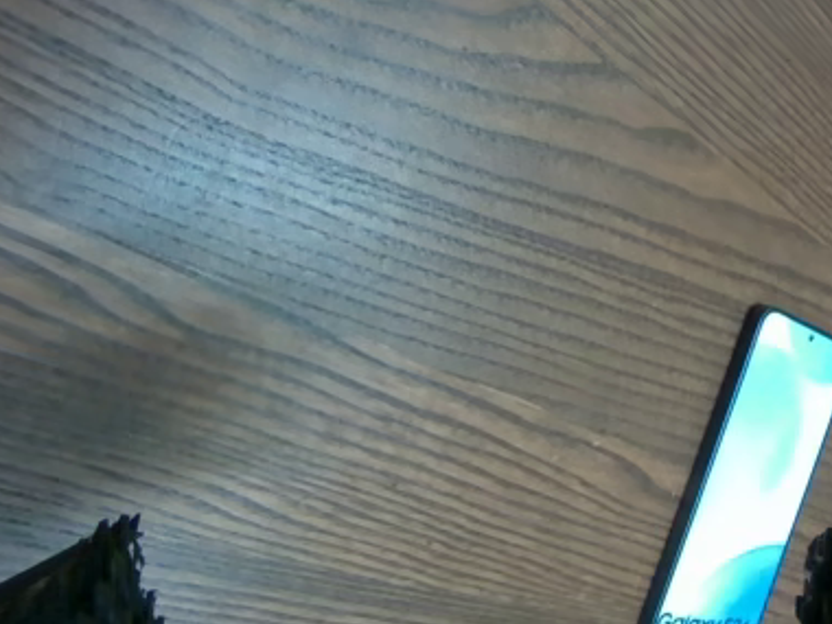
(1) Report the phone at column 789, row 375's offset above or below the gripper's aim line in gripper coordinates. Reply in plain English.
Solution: The up/down offset of the phone at column 789, row 375 from the tool axis, in the end effector's frame, is 8.7cm down.
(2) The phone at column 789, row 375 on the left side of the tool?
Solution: no
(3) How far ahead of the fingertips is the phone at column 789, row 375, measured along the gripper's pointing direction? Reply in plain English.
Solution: In the gripper's forward direction, the gap from the tips to the phone at column 789, row 375 measures 20.3cm.
